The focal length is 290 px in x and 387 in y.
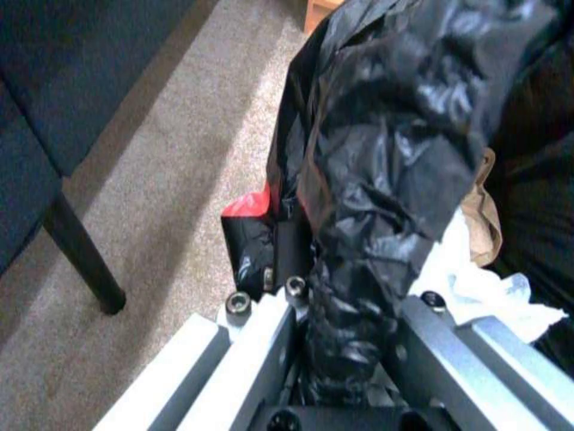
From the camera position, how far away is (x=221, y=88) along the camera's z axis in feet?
1.909

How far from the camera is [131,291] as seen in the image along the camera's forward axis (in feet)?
1.275

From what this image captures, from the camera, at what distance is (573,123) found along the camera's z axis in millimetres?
182

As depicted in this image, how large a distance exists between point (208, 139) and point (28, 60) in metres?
0.350

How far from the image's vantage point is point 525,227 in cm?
22.0

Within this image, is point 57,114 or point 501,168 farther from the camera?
point 501,168

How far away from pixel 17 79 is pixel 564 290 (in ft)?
1.188

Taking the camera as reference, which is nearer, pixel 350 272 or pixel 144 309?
pixel 350 272

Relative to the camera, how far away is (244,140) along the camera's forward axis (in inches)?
20.85

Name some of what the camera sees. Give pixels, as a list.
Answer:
- tissue (472, 287)

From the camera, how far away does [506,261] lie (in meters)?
0.233

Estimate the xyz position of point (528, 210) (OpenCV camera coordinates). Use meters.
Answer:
(0.183, -0.002, 0.218)

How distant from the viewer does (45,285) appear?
37.7 cm

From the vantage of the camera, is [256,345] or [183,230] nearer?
[256,345]

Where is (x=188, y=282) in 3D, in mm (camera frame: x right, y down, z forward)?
(-136, 71, 404)

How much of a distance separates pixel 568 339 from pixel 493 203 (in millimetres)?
85

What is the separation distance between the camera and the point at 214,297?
0.399 metres

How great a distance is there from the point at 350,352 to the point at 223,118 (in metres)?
0.517
